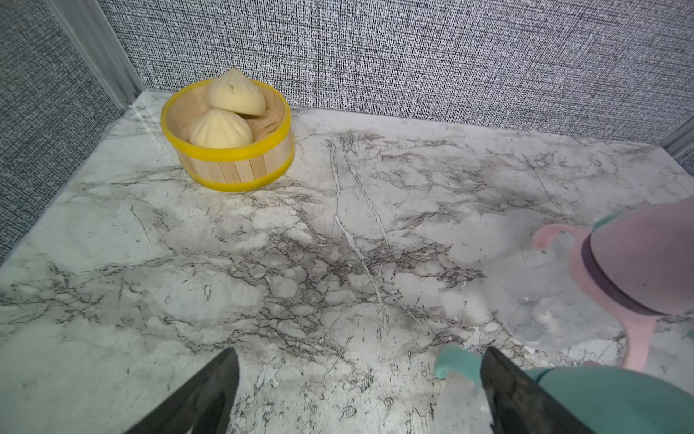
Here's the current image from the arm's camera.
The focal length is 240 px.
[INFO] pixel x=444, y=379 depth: 23.9 centimetres
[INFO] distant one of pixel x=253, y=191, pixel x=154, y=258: Pixel x=253, y=191
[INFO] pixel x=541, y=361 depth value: 26.4 centimetres
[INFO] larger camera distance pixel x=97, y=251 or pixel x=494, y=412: Pixel x=97, y=251
